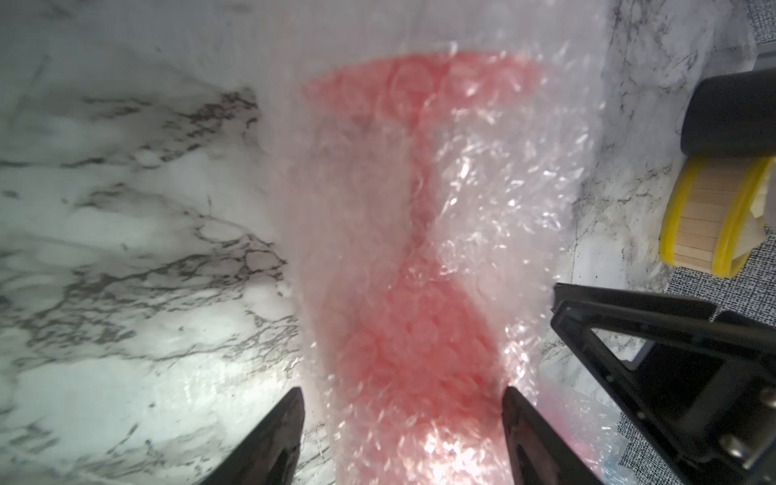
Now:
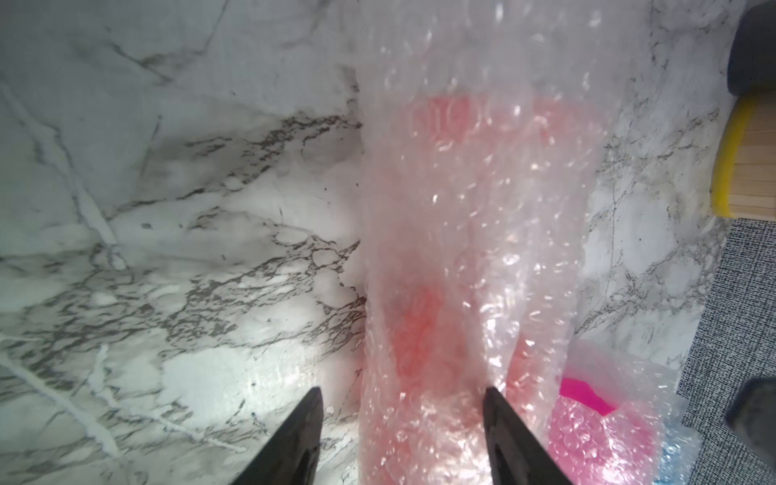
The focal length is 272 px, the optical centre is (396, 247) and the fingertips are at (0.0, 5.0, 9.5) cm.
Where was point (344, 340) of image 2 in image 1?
[277, 357]
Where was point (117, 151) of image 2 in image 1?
out of view
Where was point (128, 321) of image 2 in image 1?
out of view
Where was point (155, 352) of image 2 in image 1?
[8, 359]
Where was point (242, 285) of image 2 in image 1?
[148, 284]
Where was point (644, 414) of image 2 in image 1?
[589, 458]
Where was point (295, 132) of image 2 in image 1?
[237, 110]
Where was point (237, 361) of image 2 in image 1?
[132, 377]
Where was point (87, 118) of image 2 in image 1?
out of view
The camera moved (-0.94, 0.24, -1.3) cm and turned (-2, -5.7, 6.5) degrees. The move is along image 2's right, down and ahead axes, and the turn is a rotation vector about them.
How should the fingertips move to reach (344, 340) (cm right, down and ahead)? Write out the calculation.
In image 1: (277, 357)
Lens distortion: small
Without the rotation = (277, 357) rotated by (2, 5.7, -6.5) degrees = (321, 353)
Disparity in x = 321 - 344 = -23 px
Pixels from centre = 321 - 396 = -75 px
Depth = (focal length * move right - pixels from centre * move ahead) / disparity = (272 * (-0.94) - (-75) * (-1.3)) / (-23) = (-255.68 - 97.5) / (-23) = -353.18 / (-23) = 15.4 cm
Right of the camera ~ -3.0 cm
Down from the camera ~ 4.9 cm
Offset = (right, down, depth) - fingertips = (-3.0, 4.9, 15.4) - (0.0, 5.0, 9.5) = (-3.0, -0.1, 5.9) cm
Is that point where the fingertips would close? no
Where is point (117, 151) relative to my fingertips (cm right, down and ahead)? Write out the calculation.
In image 1: out of view, so can't triangulate
Depth ~ 9.1 cm
Right of the camera ~ -9.4 cm
Down from the camera ~ -3.0 cm
Offset = (right, down, depth) - fingertips = (-9.4, -3.0, 9.1) - (0.0, 5.0, 9.5) = (-9.4, -8.0, -0.4) cm
Is that point where the fingertips would close? no
